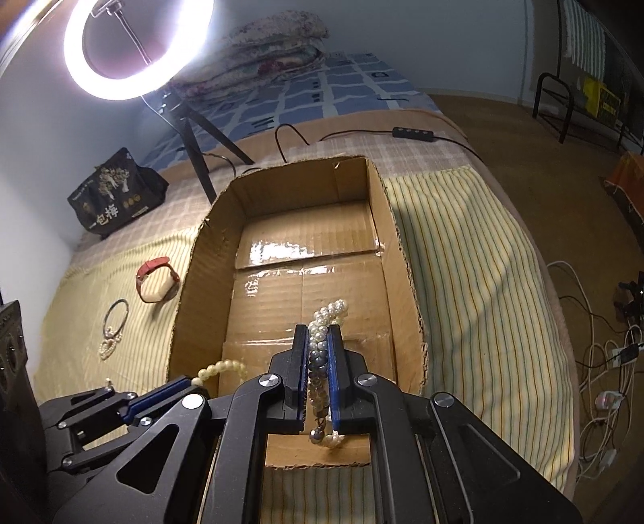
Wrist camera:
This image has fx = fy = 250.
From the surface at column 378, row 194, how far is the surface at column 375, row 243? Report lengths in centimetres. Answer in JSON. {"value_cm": 4.8}
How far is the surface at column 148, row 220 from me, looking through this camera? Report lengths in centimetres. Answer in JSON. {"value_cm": 40.1}
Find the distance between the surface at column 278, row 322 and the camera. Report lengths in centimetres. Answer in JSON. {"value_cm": 22.2}
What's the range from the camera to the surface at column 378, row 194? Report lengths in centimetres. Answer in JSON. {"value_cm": 22.2}
